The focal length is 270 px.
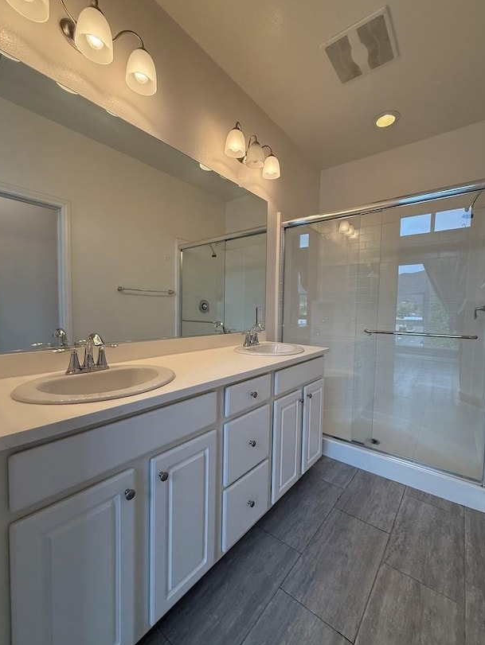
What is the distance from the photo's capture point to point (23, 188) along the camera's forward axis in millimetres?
945

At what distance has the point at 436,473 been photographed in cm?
158

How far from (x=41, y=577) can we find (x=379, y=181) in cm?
291

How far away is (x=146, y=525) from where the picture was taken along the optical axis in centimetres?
76

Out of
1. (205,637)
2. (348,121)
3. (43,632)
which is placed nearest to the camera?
(43,632)

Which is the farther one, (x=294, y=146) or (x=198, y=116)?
(x=294, y=146)

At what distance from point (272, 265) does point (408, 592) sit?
187 centimetres

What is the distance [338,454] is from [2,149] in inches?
94.0

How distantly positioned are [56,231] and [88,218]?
135 millimetres

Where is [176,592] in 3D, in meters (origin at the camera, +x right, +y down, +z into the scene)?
(-0.21, 0.86, 0.85)

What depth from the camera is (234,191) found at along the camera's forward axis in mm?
1712

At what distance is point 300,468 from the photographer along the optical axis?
4.95 feet

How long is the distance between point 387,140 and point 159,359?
235cm

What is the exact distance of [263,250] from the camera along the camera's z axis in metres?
1.97

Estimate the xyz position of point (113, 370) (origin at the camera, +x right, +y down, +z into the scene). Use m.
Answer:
(-0.49, 0.18, 1.02)

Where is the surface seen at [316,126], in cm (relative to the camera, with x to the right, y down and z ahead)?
(55, -145, 198)

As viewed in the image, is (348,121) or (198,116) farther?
(348,121)

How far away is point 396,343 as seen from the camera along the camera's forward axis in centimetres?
229

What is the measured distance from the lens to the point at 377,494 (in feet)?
5.19

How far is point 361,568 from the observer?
1.12 metres

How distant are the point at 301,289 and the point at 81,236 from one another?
1.73 meters

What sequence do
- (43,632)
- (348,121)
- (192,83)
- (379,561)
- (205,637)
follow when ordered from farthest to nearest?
(348,121) → (192,83) → (379,561) → (205,637) → (43,632)

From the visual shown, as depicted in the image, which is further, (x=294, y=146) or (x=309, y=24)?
(x=294, y=146)
